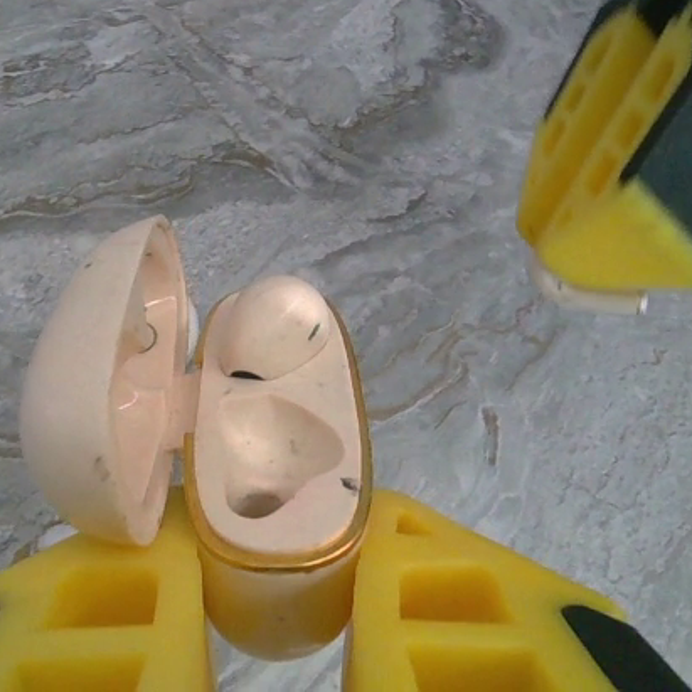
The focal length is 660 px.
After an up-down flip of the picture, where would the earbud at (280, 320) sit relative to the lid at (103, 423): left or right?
right
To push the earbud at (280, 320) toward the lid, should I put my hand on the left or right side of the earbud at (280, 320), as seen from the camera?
right
